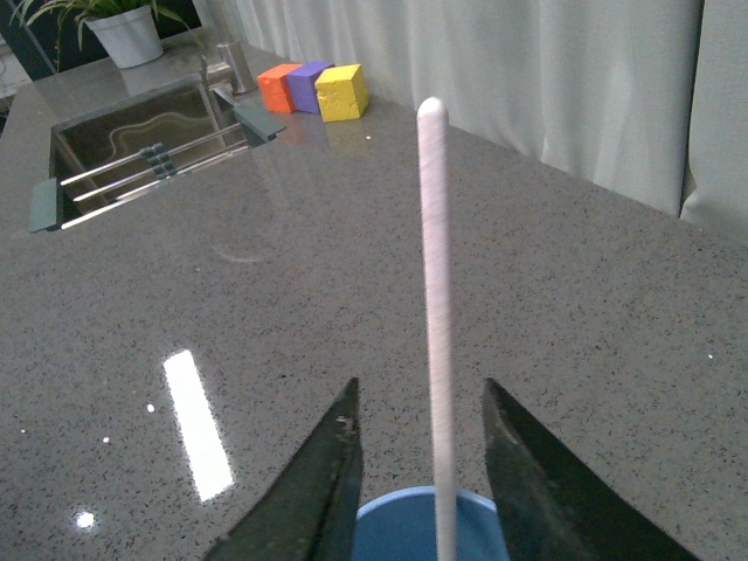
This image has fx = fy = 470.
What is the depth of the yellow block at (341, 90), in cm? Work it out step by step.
Actual span ≈ 8.0 cm
Opposite edges: (337, 67), (347, 119)
Apparent span = √((347 − 337)² + (119 − 67)²) = 53 px
Depth = focal length × actual span / apparent span = 470 × 8.0 / 53 = 70.9 cm
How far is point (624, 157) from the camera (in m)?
0.42
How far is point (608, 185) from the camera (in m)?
0.45
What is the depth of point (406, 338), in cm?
35.2
